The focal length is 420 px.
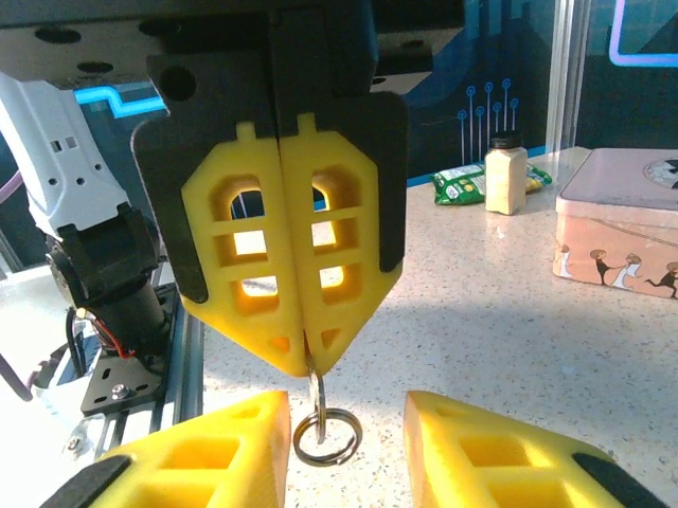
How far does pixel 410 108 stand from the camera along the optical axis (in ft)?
2.439

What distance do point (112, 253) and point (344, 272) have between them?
32.1 centimetres

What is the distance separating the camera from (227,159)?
0.255 ft

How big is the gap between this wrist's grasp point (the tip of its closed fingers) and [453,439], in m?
0.030

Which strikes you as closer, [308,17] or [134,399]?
[308,17]

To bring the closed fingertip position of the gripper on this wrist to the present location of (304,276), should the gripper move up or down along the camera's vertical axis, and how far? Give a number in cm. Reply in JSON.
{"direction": "up", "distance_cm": 3.1}

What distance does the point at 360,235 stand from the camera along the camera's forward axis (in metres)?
0.091

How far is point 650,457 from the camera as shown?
0.250m

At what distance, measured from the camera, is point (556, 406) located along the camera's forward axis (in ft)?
0.957

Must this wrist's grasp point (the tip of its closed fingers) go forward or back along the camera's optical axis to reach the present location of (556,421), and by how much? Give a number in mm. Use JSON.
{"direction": "forward", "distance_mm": 189}

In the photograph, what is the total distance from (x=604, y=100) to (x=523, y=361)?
0.630 metres

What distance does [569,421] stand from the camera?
0.280 metres

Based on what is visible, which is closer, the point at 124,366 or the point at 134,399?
the point at 134,399

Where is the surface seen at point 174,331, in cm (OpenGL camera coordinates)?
(-17.9, -7.9, -44.4)

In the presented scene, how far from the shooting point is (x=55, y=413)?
14.25 inches

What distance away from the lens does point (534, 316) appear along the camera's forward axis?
0.379 meters

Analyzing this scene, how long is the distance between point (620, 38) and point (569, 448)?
0.843 meters

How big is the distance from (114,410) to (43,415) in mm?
70

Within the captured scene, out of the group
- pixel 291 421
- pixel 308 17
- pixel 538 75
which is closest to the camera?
pixel 308 17

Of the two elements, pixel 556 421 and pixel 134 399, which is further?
pixel 134 399

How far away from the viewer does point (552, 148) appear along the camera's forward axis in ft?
2.725

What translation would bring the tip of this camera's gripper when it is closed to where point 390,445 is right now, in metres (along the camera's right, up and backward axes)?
(0.033, -0.095, -0.193)

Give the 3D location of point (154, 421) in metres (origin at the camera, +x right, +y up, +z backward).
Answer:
(-0.153, -0.134, -0.337)

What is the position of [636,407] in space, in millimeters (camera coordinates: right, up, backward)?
(203, -103, -281)

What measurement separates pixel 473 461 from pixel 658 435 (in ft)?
0.894

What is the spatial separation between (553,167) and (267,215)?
29.52 inches

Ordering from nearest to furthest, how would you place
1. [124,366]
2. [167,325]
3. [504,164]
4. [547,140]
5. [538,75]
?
[124,366]
[167,325]
[504,164]
[538,75]
[547,140]
